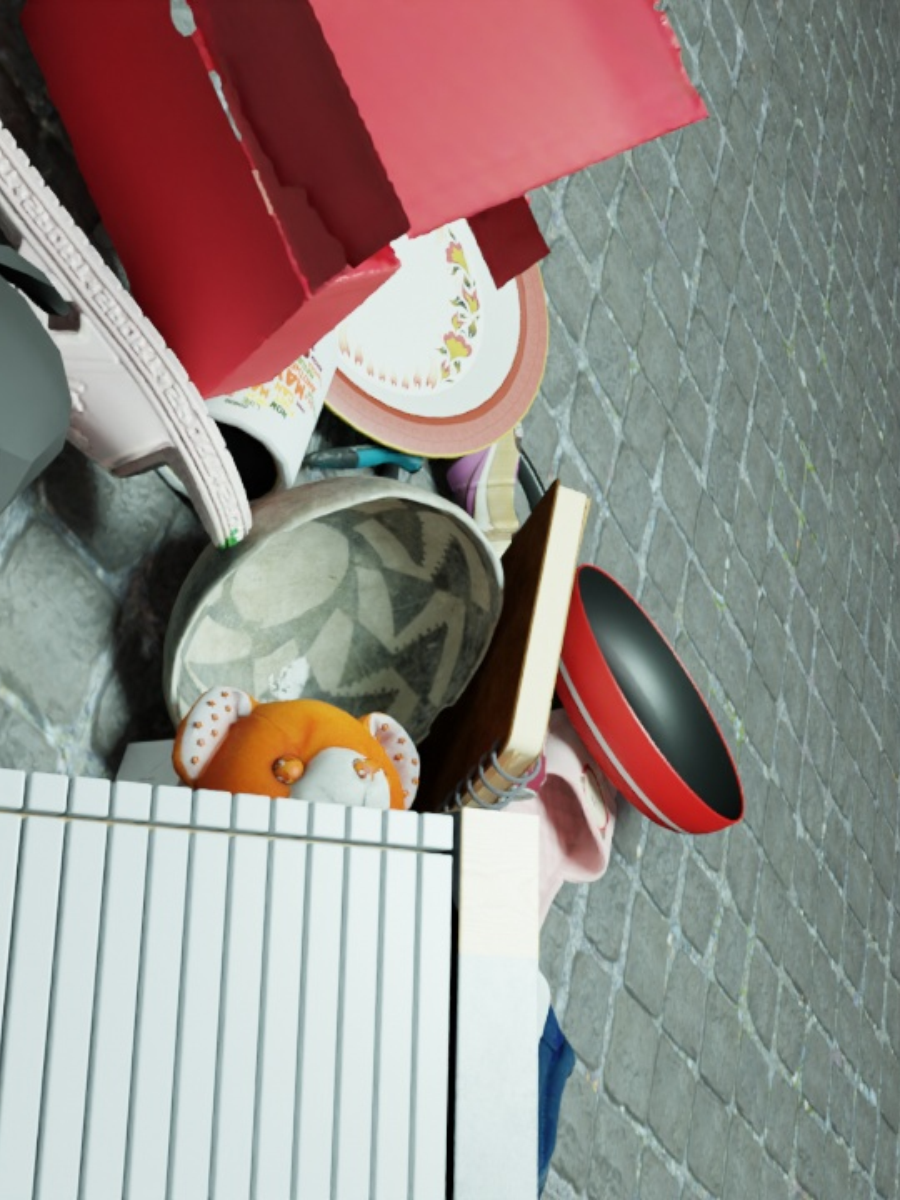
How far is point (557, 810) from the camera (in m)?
0.997
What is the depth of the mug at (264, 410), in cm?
78.4
